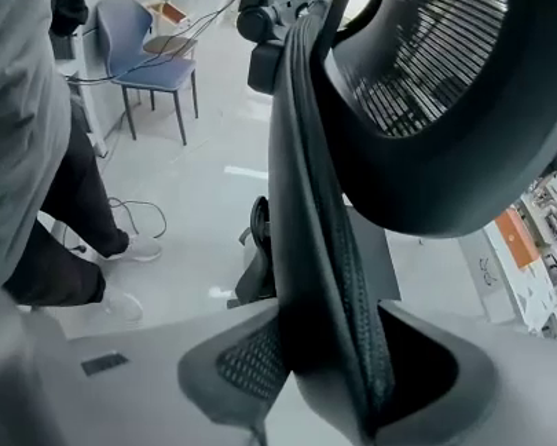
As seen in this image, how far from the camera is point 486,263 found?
0.675 metres

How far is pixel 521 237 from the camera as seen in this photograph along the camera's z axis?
1.479 ft

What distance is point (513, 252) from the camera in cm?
47.6

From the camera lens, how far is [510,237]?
1.617 ft

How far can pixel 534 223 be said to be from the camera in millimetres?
1300

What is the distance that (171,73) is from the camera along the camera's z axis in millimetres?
1098

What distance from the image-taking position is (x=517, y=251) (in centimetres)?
46.0

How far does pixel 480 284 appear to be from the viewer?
0.672 metres
